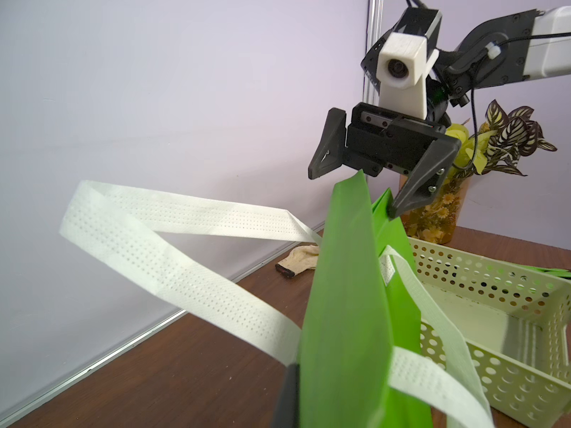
- Is the camera more than 0.9 m away from the spot at pixel (568, 247)? Write 1 for yes and 0 for no.
- 0
- checking depth order, the spot at pixel (232, 58) or the spot at pixel (331, 139) nearer the camera?
- The spot at pixel (331, 139).
- Work out how far the spot at pixel (241, 58) is from the camera's viewpoint.
- Approx. 0.461 m.
- Between the spot at pixel (331, 139) and the spot at pixel (494, 43), how far is it?
- Approx. 0.183 m.
- Estimate the extra distance from the camera to the spot at pixel (519, 412) compared with the spot at pixel (123, 252).
- Approx. 0.144 m.
- Depth reading at the spot at pixel (494, 43)?
- Approx. 0.247 m.
- Between the spot at pixel (568, 247) and the spot at pixel (519, 412), what's the distance?
- Approx. 0.549 m.
- What's the as-the-crow-flies distance from the spot at pixel (241, 58) to the spot at pixel (232, 58)?
- Approx. 0.019 m.
